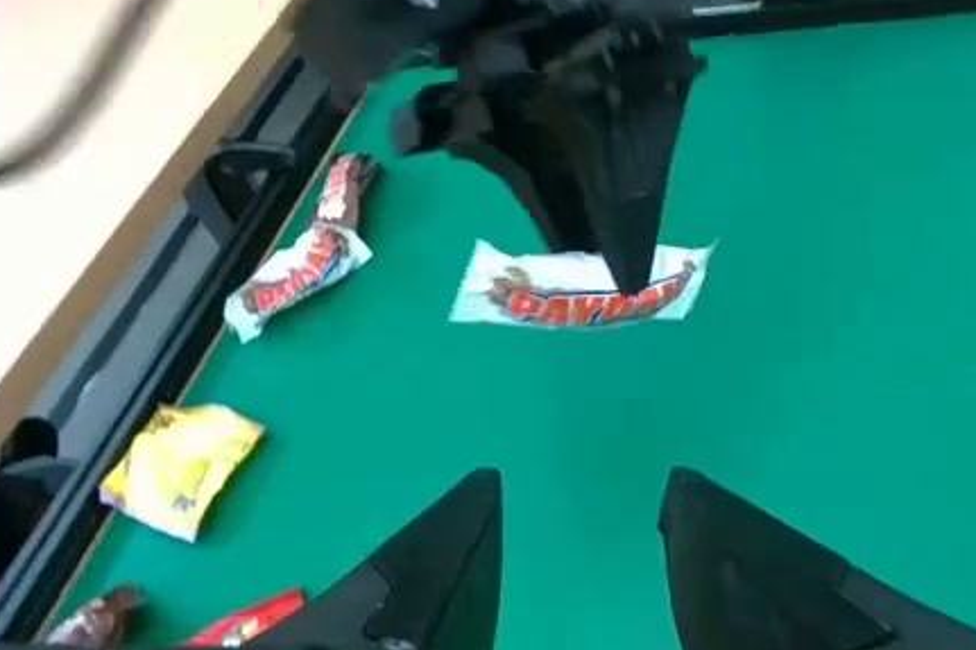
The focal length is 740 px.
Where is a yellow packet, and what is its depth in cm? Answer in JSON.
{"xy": [191, 447], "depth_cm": 39.5}
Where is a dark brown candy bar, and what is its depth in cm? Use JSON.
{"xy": [354, 168], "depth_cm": 50.8}
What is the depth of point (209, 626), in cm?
33.7
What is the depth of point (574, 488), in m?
0.338
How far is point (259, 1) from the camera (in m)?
0.764
